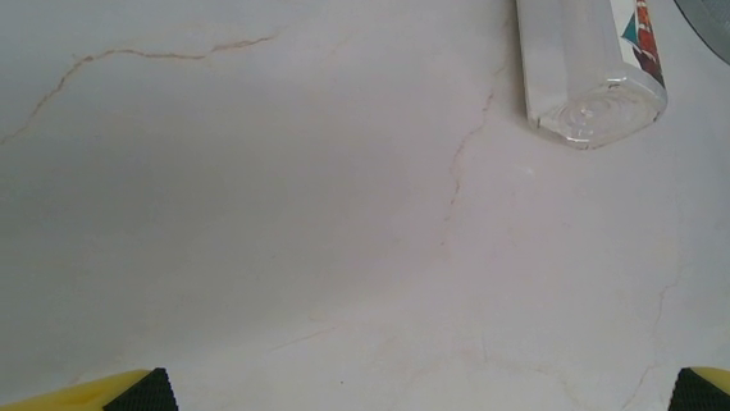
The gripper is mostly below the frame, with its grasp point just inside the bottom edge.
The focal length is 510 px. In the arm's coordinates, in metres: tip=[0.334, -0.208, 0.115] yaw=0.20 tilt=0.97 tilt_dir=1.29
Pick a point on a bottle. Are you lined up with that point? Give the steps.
Bottle: at (583, 28)
Going straight down, the gripper lands at: (260, 398)
Error right in the picture ≈ 0.127 m
Error up in the picture ≈ 0.170 m
Picture right, in the arm's axes = (cos(yaw), sin(yaw)) = (cos(0.20), sin(0.20)) = (0.980, 0.199)
Picture up, in the arm's axes = (-sin(yaw), cos(yaw)) = (-0.199, 0.980)
Move = error right × picture right + error up × picture up = 0.127 × (0.980, 0.199) + 0.170 × (-0.199, 0.980) = (0.091, 0.192) m
Target = tip + move = (0.334, -0.208) + (0.091, 0.192) = (0.425, -0.016) m
Length of the move = √(0.091² + 0.192²) = 0.212 m
Lined up (within 0.02 m)? 0.212 ≥ 0.02, so no
